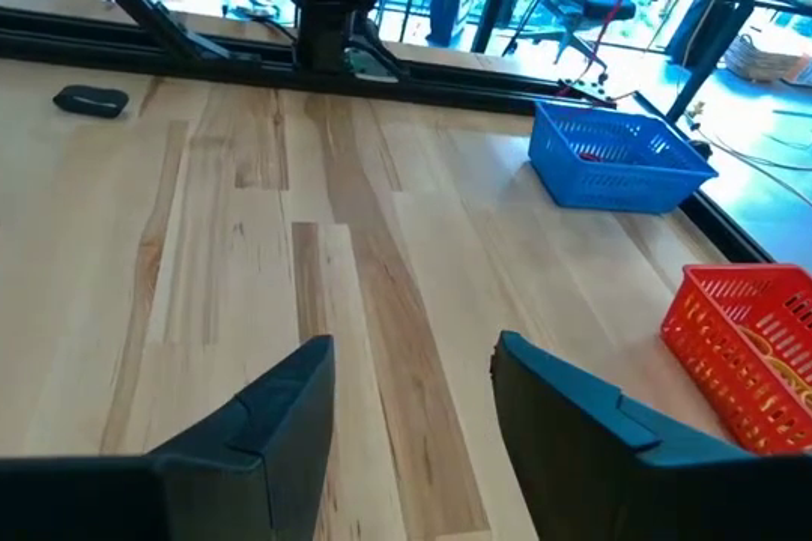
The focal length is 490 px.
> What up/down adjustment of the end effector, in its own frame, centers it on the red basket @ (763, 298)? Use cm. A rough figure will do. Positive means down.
+9
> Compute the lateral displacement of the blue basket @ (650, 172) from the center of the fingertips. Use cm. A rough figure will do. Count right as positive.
+24
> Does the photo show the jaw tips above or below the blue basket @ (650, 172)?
below
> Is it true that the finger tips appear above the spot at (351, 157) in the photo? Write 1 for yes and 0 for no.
0
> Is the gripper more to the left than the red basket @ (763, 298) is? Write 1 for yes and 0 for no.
1
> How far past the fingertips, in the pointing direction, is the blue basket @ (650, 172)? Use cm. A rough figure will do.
34
